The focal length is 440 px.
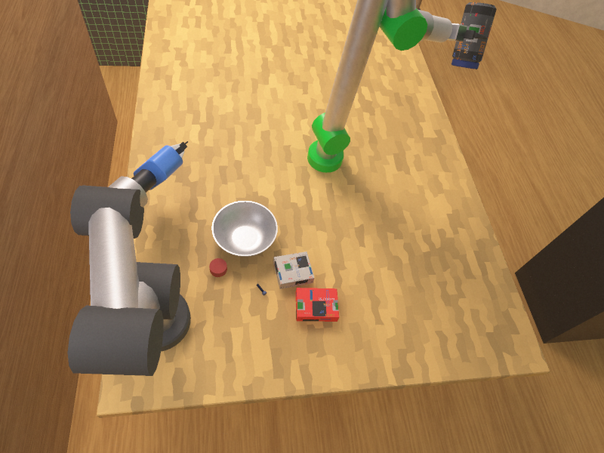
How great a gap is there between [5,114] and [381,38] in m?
1.20

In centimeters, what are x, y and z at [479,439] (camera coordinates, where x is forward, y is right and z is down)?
(150.8, 61.3, 73.9)

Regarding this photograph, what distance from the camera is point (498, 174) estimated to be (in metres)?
2.19

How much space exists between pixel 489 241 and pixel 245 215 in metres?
0.64

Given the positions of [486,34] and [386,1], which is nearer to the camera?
[386,1]

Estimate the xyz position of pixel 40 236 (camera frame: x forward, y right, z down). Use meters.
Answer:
(1.218, -0.732, 0.029)

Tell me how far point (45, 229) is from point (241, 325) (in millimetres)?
712

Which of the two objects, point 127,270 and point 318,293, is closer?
point 127,270

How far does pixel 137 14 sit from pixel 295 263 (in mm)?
1713

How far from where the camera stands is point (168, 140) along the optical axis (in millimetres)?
1199

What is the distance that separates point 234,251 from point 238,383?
0.980 feet

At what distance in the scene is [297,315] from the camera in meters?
0.94

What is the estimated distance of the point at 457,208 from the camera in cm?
118.5

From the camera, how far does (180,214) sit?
3.528 ft

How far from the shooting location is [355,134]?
1294mm

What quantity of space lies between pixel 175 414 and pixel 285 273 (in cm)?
78.5

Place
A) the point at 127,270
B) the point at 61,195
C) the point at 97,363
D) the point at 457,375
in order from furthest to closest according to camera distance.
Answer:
1. the point at 61,195
2. the point at 457,375
3. the point at 127,270
4. the point at 97,363

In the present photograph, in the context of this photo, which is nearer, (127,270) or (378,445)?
(127,270)

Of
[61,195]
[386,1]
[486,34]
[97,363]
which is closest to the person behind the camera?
[97,363]

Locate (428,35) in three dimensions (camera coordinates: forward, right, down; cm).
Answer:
(91.7, 26.6, -40.2)

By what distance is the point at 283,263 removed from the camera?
1.00m

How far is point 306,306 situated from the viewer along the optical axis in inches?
37.59

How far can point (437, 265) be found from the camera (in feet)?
3.55
